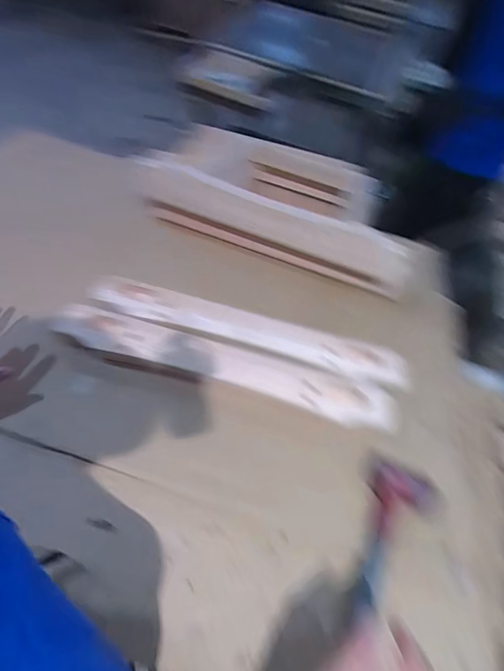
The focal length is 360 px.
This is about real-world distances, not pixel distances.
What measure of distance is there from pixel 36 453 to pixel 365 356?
0.461 m

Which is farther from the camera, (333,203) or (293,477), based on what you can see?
(333,203)

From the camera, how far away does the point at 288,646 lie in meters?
0.365

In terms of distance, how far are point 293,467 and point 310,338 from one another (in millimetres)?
188

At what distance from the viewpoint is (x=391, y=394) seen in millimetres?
520

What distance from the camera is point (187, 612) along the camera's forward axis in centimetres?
37.6

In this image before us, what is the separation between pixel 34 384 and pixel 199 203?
385mm

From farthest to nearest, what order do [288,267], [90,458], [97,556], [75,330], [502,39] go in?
[502,39] → [288,267] → [75,330] → [90,458] → [97,556]

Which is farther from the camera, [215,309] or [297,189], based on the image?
[297,189]

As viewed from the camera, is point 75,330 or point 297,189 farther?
point 297,189

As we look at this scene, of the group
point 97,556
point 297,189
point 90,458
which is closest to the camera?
point 97,556

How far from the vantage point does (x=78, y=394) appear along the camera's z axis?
48.6 centimetres

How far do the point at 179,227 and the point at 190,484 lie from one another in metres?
0.467

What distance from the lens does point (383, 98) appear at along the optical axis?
2087mm

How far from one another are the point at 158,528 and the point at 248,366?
0.749 ft

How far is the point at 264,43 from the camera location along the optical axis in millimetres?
1919

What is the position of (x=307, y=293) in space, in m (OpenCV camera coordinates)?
(0.106, -0.081, 0.684)

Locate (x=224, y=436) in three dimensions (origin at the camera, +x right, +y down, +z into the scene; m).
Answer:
(-0.036, 0.132, 0.473)

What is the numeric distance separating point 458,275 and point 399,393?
407 mm

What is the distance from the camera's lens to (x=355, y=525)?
18.13 inches

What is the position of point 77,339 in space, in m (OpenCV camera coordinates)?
(-0.247, 0.005, 0.510)

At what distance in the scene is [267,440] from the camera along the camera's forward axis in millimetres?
480

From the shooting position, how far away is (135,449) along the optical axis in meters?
0.454
